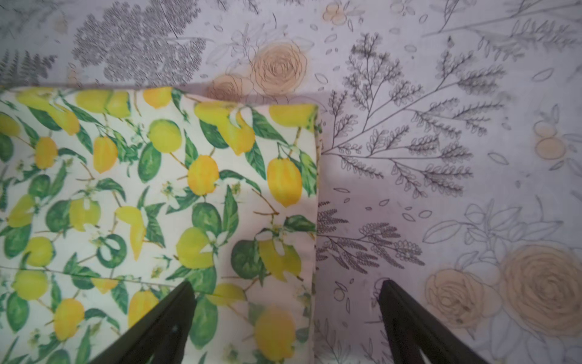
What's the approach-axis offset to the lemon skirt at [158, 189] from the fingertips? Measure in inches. 2.1
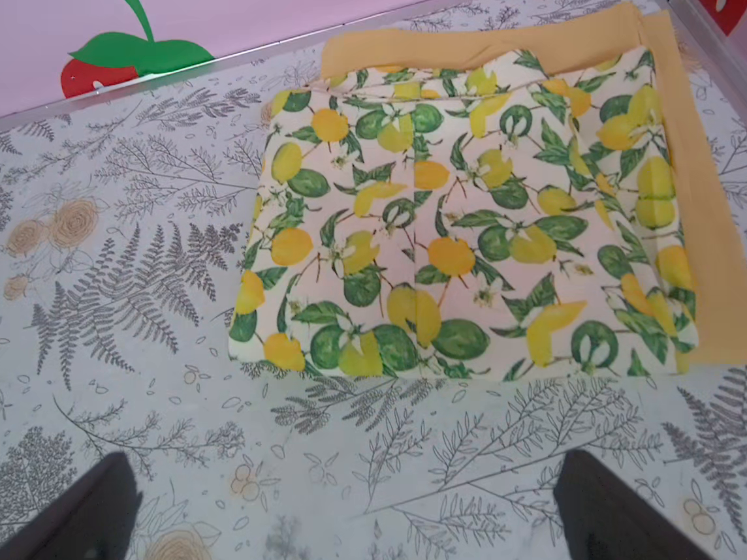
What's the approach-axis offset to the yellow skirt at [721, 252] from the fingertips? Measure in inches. 6.0
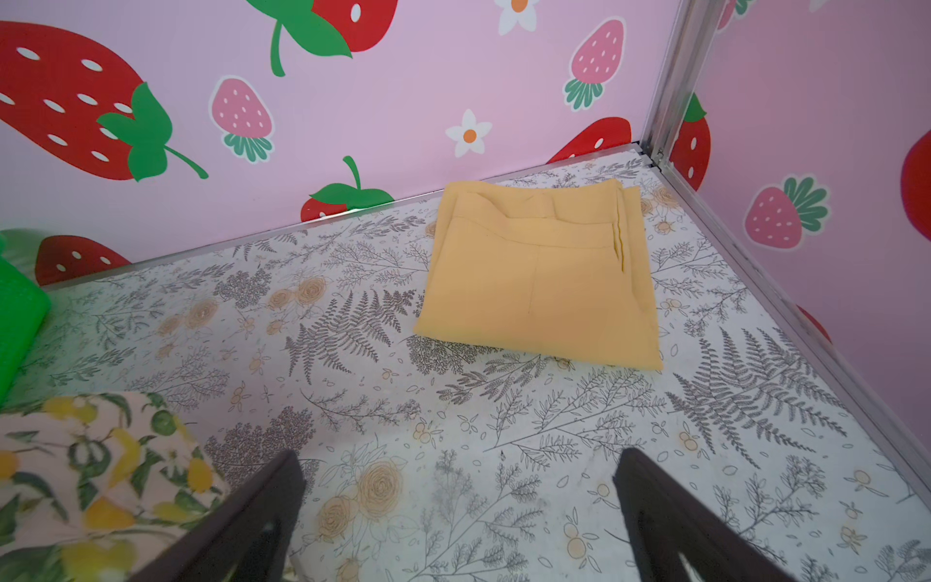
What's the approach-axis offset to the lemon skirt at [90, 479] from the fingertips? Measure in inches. 1.1
